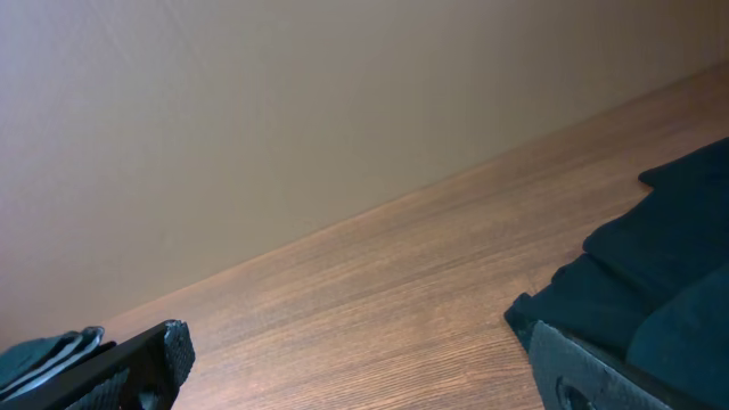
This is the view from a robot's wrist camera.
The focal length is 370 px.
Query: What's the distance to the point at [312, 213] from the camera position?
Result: about 64.4 centimetres
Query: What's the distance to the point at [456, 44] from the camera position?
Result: about 52.0 centimetres
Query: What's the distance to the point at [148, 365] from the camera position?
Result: about 7.8 centimetres
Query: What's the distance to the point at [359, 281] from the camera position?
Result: about 46.7 centimetres
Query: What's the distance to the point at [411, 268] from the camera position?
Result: about 44.3 centimetres
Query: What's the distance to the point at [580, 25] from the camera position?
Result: about 50.8 centimetres
